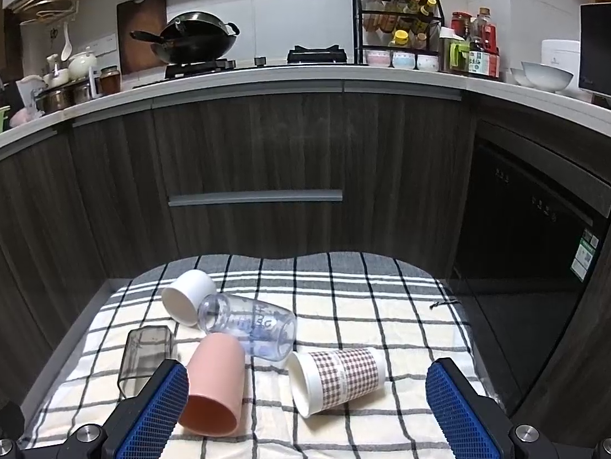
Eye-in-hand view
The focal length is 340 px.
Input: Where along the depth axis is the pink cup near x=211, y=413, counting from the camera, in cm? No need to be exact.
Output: It's roughly 34 cm from the lens.
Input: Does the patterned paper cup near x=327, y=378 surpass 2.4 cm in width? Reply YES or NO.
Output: YES
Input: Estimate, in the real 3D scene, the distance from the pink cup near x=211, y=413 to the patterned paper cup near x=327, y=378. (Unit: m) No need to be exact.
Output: Best guess: 0.14 m.
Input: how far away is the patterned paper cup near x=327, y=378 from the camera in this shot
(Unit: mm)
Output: Around 331 mm.
